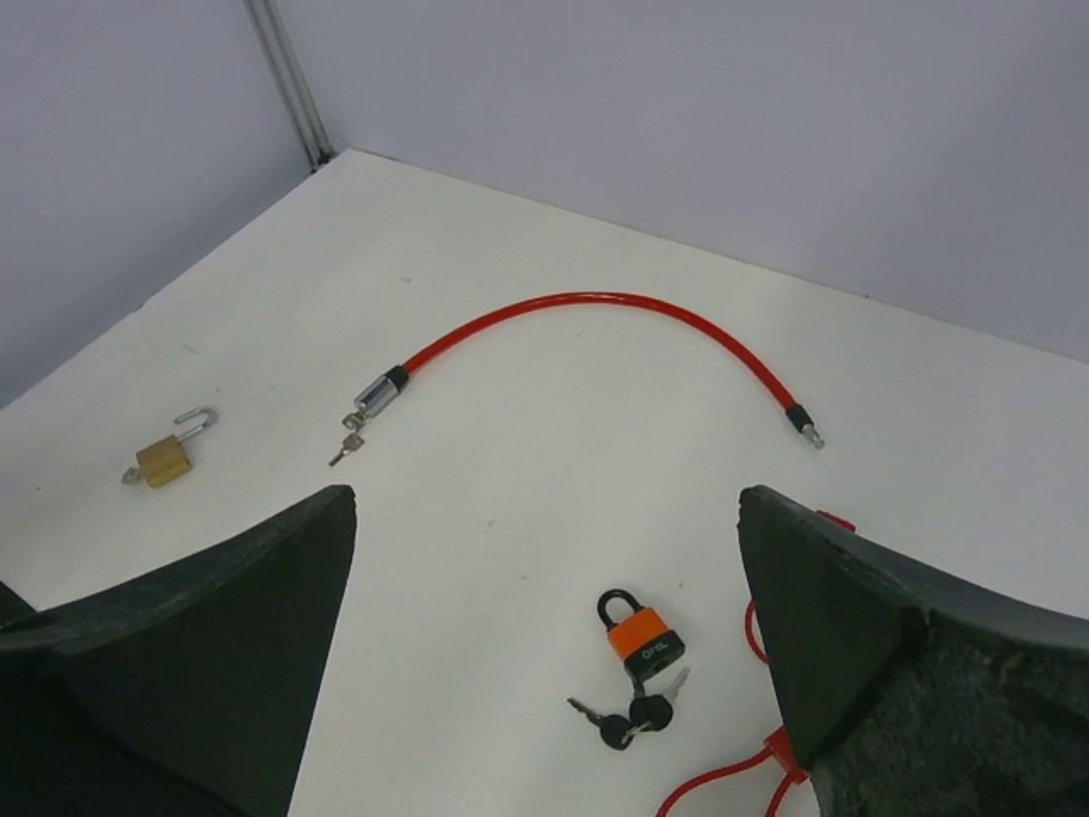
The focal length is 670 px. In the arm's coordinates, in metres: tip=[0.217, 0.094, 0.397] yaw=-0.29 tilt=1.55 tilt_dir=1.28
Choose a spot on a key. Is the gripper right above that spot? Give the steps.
Key: pixel (615, 727)
Spot straight below the gripper: (606, 799)
Error right in the image ≈ 0.009 m
Error up in the image ≈ 0.044 m
Image right, in the arm's axes = (cos(yaw), sin(yaw)) = (cos(-0.29), sin(-0.29)) = (0.958, -0.286)
Image up, in the arm's axes = (-sin(yaw), cos(yaw)) = (0.286, 0.958)
Move = error right * image right + error up * image up = 0.009 * (0.958, -0.286) + 0.044 * (0.286, 0.958) = (0.021, 0.040) m
Target = tip + move = (0.217, 0.094) + (0.021, 0.040) = (0.238, 0.134) m
Distance to move = sqrt(0.021^2 + 0.040^2) = 0.045 m
Lined up (within 0.02 m)? 0.045 >= 0.02, so no
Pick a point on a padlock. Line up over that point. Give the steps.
Padlock: pixel (644, 642)
Spot straight below the gripper: (606, 799)
Error right in the image ≈ 0.033 m
Error up in the image ≈ 0.100 m
Image right, in the arm's axes = (cos(yaw), sin(yaw)) = (cos(-0.29), sin(-0.29)) = (0.958, -0.286)
Image up, in the arm's axes = (-sin(yaw), cos(yaw)) = (0.286, 0.958)
Move = error right * image right + error up * image up = 0.033 * (0.958, -0.286) + 0.100 * (0.286, 0.958) = (0.060, 0.086) m
Target = tip + move = (0.217, 0.094) + (0.060, 0.086) = (0.277, 0.180) m
Distance to move = sqrt(0.060^2 + 0.086^2) = 0.105 m
Lined up to begin with (within 0.02 m)? 0.105 >= 0.02, so no
